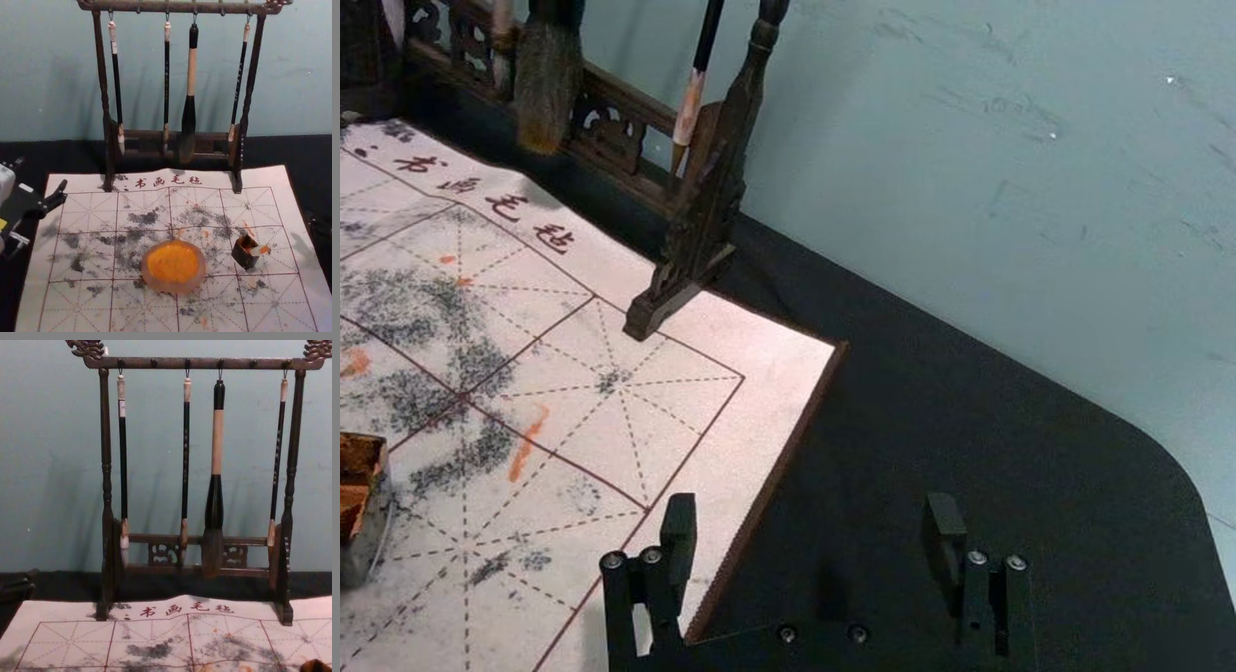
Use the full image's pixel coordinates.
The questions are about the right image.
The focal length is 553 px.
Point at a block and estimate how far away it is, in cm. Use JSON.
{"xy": [360, 517], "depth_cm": 16.8}
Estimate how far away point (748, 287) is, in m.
0.374
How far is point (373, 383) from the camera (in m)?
0.236
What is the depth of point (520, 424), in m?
0.249
